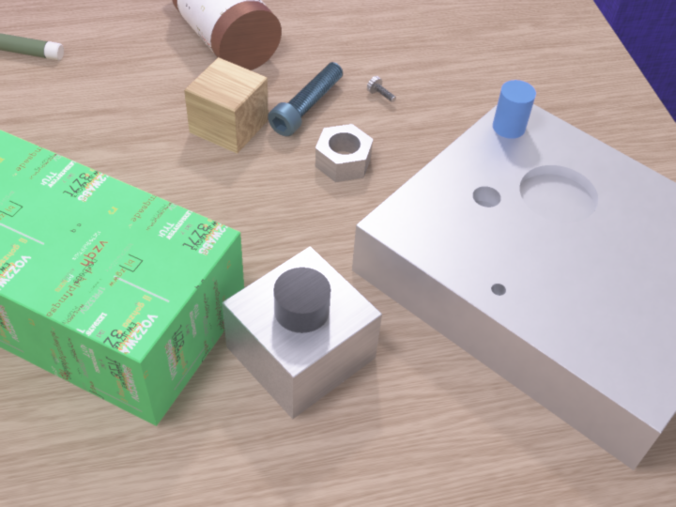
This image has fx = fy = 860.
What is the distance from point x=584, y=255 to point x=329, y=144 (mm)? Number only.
211
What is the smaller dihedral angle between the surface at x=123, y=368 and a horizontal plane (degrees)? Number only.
90
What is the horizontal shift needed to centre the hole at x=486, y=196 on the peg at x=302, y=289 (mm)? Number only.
156
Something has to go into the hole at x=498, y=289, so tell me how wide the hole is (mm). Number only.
9
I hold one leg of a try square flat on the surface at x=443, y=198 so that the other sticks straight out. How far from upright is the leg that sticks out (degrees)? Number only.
0
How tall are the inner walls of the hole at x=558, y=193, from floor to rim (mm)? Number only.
9
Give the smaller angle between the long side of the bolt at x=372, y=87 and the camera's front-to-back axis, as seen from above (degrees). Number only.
45
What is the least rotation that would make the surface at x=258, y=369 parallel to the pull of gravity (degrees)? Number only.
0
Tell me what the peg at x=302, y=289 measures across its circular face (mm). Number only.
33
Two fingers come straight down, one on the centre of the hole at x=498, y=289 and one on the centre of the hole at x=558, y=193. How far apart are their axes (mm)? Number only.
97
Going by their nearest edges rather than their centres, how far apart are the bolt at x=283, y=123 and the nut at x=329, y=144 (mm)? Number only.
22
